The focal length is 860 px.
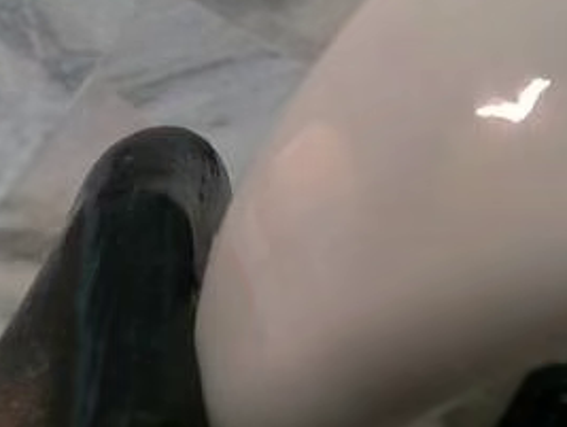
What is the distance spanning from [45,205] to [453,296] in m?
0.925

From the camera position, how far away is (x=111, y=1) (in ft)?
3.735

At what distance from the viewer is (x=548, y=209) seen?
64mm

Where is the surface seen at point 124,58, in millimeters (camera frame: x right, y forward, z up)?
(-204, 1080, 199)

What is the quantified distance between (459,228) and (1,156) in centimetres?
98.1

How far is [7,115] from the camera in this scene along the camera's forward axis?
1.015m

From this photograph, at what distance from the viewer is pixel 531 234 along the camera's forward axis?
0.065 metres

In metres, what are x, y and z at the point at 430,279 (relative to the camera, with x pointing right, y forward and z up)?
(0.011, 0.068, -0.005)

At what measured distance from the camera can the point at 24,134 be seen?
100.0cm

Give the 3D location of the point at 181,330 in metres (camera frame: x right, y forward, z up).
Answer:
(-0.008, 0.065, -0.009)

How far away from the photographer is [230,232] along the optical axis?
66 mm

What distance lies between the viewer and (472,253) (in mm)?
66

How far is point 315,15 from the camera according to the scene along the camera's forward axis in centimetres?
114.2

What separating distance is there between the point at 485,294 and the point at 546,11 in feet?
0.071

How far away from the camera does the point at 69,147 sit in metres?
0.994
